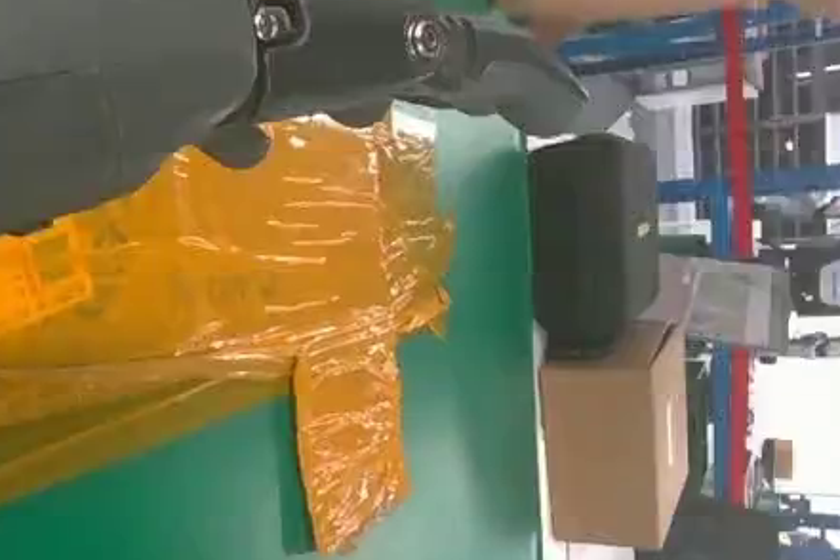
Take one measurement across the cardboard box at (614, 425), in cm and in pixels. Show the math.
Physical size ≈ 21.0 cm
Edges: (612, 354), (618, 546)
Size in pixels = √((618 − 612)² + (546 − 354)²) = 192 px
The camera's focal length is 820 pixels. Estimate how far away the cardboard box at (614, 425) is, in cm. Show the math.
Depth = focal length × physical size ÷ size in pixels = 820 × 21.0 ÷ 192 = 89.7 cm
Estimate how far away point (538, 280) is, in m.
0.86
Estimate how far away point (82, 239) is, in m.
0.32
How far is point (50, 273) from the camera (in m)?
0.30
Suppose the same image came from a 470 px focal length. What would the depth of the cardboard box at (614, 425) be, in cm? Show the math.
Depth = focal length × physical size ÷ size in pixels = 470 × 21.0 ÷ 192 = 51.4 cm
